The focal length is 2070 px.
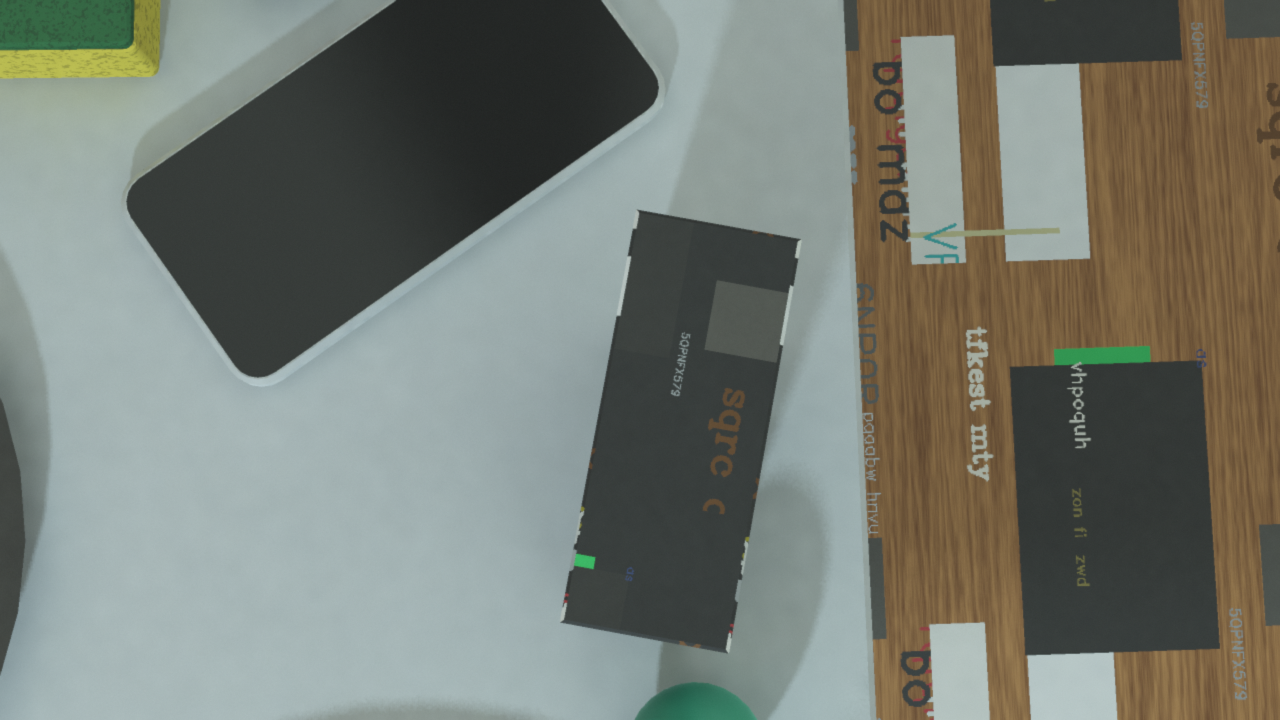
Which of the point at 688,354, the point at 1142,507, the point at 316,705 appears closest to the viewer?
the point at 688,354

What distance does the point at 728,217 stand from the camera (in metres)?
0.625

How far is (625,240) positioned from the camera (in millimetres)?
624

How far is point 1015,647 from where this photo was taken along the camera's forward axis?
1.305 m

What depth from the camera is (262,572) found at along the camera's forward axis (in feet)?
2.010

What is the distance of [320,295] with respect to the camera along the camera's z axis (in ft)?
2.013

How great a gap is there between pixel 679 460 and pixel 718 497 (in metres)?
0.011

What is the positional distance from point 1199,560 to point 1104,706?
0.111m

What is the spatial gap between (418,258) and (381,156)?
0.033 meters

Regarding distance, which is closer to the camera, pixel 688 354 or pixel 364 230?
pixel 688 354

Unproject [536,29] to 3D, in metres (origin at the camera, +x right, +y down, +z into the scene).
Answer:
(-0.031, -0.100, 0.623)

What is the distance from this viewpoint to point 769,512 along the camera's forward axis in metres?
0.615

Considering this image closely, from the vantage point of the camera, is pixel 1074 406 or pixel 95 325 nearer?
pixel 95 325

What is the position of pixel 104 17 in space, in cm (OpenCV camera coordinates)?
(-15.3, -9.8, 59.1)

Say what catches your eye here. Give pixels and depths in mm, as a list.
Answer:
- box (681, 431): 440 mm

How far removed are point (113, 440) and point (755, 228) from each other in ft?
0.665

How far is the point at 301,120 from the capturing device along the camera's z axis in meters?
0.620

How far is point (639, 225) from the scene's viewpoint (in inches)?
17.50
